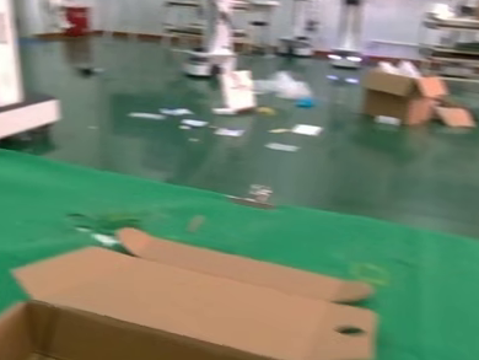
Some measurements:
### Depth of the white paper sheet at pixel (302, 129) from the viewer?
362.1 cm

